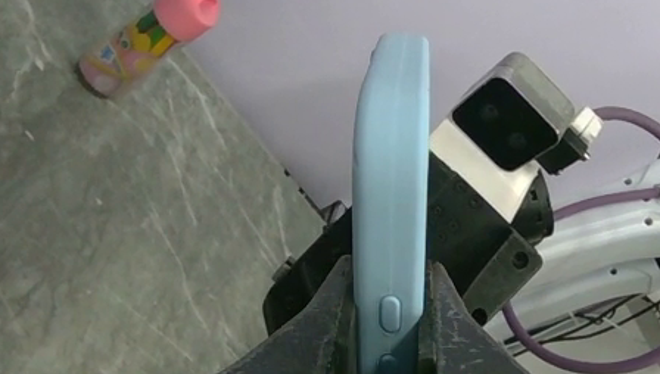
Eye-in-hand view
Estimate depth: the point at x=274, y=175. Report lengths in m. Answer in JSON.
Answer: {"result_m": 0.752}
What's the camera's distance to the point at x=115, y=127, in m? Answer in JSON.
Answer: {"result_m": 0.576}
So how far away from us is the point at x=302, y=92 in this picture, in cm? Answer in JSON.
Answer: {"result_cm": 78.3}
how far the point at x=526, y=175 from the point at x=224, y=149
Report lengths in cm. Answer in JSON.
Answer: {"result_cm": 45.0}
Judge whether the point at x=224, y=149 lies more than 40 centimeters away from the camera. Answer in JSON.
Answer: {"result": true}
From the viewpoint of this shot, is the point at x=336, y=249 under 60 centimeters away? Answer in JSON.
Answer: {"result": true}
